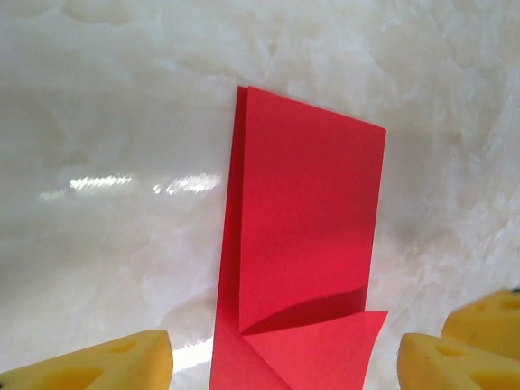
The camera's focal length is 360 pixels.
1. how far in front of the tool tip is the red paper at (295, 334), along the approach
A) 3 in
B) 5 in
A
